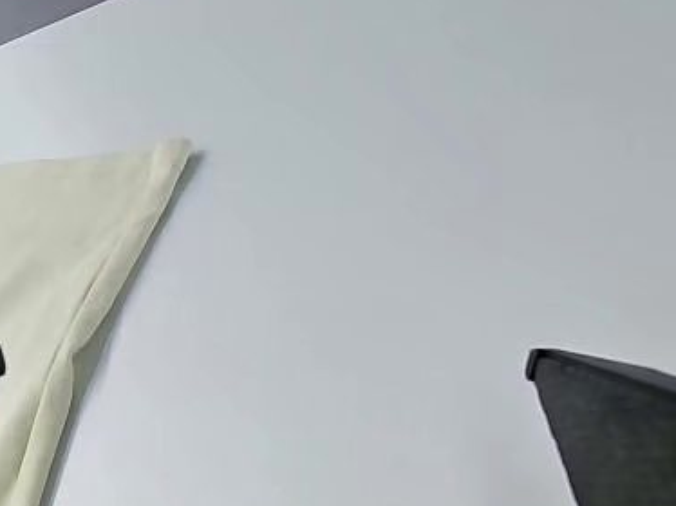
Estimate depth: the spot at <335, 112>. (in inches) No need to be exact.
Roughly 12 in

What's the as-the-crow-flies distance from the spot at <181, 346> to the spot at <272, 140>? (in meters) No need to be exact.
Roughly 0.13 m

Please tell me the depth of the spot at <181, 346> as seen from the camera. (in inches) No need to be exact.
Roughly 9 in

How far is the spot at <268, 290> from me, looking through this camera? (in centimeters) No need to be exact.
Roughly 23 cm

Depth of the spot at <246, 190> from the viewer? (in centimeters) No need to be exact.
Roughly 28 cm

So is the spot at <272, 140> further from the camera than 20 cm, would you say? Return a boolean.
True

